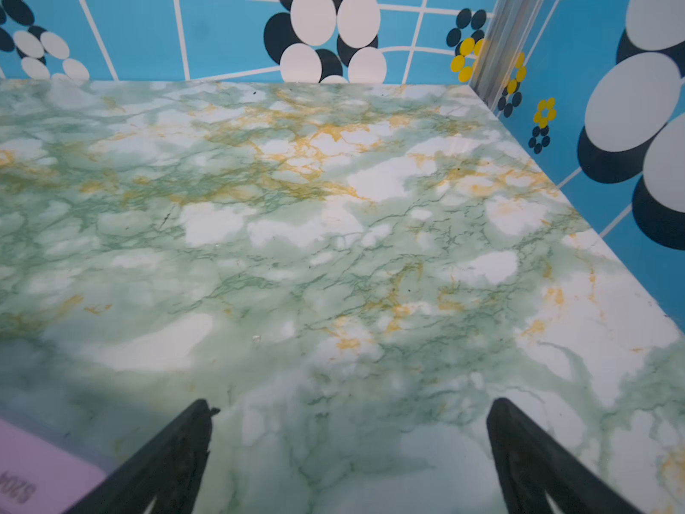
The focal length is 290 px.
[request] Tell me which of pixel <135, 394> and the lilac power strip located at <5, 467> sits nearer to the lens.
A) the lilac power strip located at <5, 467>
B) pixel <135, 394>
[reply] A
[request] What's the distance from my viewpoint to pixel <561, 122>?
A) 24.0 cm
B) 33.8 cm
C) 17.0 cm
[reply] B
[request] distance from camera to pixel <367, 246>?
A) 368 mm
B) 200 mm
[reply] B
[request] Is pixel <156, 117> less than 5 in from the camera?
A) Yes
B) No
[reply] B
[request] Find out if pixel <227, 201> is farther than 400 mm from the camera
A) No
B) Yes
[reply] A
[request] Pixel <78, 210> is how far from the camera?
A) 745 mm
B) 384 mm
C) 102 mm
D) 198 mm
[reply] D
